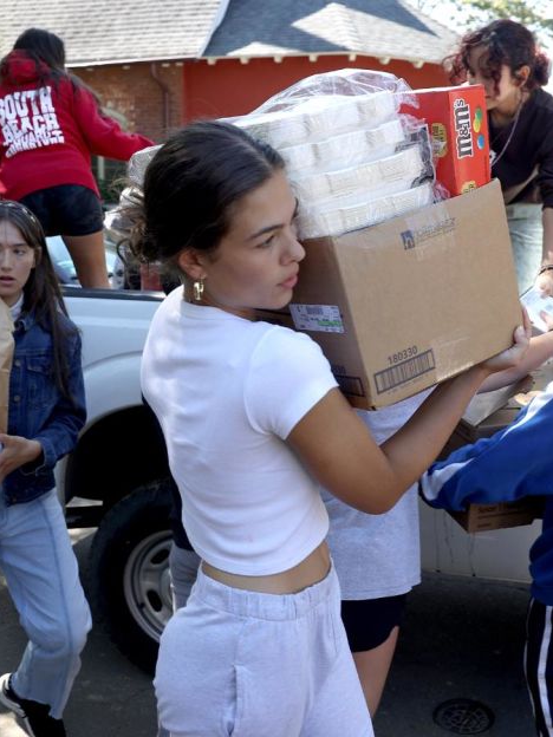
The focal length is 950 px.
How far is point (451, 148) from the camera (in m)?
1.93
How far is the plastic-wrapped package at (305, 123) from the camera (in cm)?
172.9
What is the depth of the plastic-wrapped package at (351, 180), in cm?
173.5
